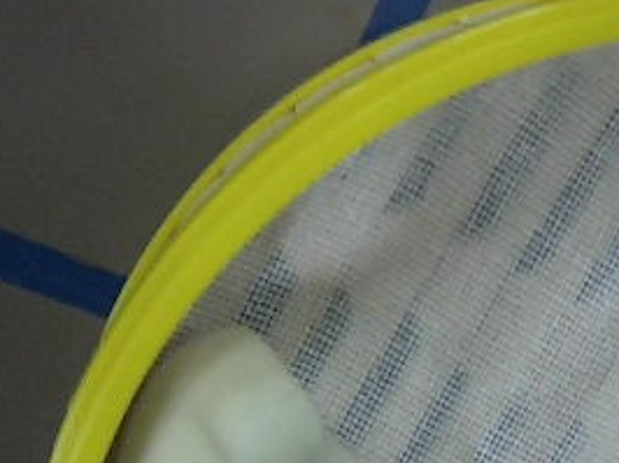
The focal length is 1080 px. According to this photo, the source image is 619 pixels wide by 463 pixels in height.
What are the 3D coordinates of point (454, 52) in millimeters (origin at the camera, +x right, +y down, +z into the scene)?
(22, -27, 160)

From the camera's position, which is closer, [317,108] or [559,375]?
[317,108]

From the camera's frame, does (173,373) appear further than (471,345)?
No

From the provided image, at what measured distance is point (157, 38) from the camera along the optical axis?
217 mm

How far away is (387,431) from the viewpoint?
0.715 ft

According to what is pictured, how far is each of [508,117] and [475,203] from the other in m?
0.018

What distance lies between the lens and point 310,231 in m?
0.202

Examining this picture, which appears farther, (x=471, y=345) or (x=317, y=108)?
(x=471, y=345)

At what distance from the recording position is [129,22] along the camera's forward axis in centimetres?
21.6

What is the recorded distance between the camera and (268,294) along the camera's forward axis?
8.06 inches

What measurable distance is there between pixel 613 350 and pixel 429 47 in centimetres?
9.0

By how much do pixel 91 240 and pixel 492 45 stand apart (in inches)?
4.02

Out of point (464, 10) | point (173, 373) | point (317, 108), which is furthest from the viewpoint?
point (464, 10)

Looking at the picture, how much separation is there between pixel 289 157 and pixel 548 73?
0.210 feet

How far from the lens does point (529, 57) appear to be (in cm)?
16.1

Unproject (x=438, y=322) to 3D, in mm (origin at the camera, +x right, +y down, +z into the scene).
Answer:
(26, 18, 215)

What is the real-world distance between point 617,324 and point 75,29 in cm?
12.4

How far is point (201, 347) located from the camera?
0.629 ft

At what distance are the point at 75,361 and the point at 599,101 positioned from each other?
0.120 meters

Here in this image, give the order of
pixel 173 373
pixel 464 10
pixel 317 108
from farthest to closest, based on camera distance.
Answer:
pixel 464 10, pixel 173 373, pixel 317 108

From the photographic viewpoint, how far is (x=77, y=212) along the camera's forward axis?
22.4 centimetres

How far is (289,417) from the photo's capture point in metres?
0.190

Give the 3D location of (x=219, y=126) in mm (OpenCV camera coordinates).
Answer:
(-18, -21, 221)
